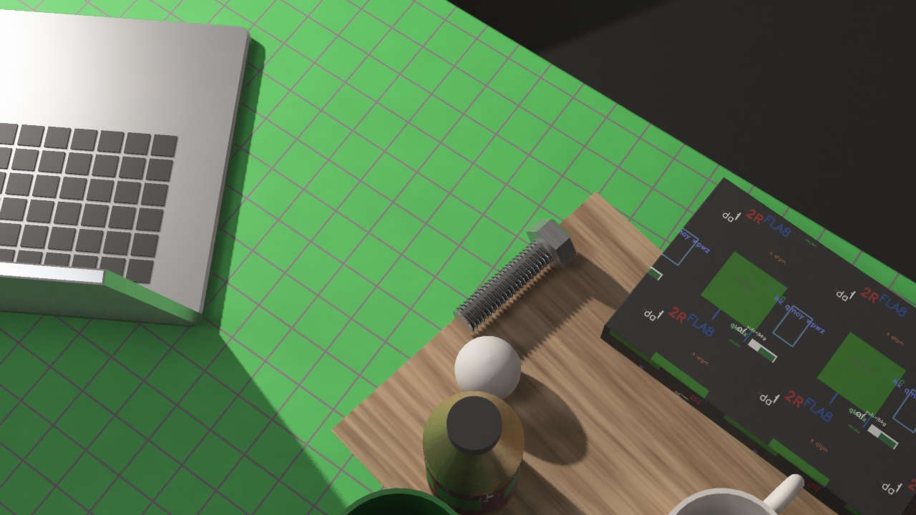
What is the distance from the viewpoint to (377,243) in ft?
2.78

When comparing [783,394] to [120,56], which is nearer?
[783,394]

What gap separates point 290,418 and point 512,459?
17.9cm

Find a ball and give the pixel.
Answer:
(488, 367)

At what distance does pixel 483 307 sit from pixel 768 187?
3.285ft

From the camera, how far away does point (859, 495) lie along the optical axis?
751mm

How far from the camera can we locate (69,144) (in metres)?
0.86

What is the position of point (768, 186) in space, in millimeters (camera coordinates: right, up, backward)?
(432, 99, -1706)

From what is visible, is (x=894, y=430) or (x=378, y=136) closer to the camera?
(x=894, y=430)

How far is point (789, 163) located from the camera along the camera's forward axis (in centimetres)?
171.9

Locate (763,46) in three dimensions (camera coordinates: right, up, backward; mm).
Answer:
(447, 308, -1790)

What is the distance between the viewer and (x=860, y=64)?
1778 mm

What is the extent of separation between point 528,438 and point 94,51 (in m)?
0.42

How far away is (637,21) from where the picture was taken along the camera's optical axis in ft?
5.93

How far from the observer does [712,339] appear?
0.79 metres

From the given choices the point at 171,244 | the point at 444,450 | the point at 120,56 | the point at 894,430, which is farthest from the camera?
the point at 120,56

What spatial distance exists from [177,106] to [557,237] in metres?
0.29

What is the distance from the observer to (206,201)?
84.6cm
